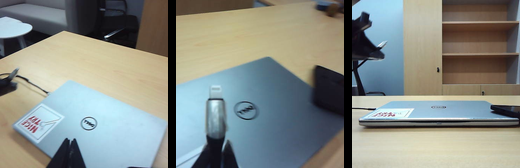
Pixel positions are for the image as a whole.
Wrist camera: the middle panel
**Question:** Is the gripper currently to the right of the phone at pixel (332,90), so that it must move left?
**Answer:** No

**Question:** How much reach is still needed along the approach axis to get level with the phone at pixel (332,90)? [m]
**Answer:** Approx. 0.239 m.

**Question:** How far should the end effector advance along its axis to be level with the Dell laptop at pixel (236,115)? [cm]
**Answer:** Looks like 15.5 cm.

